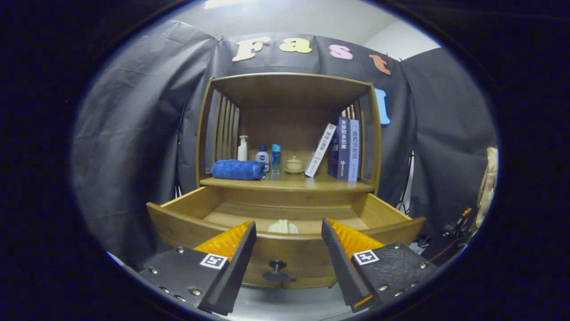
1. How long would a straight line from the surface at x=404, y=226 to the white pump bottle at x=242, y=148 be, in centimetres? Digits only.
66.1
2. How long would a straight line from the wooden drawer at x=191, y=227 to the small lidded cup at x=294, y=165 be, in centimetres? Digits only.
49.3
3. How long would a straight line from the surface at x=278, y=161 to the rolled blue towel at x=238, y=170 be, in centimetres? Digits only.
24.7
4. How long would a straight line from the surface at x=235, y=113 to the surface at x=222, y=155 be, in centimetres? Digits only.
28.1
5. How long would a straight line from the surface at x=341, y=181 to the surface at x=331, y=129 be, in centimetres? Digits only.
24.2
6. Tell me which of the wooden drawer at x=191, y=227 and the white pump bottle at x=242, y=148 sits nearer to the lens.
wooden drawer
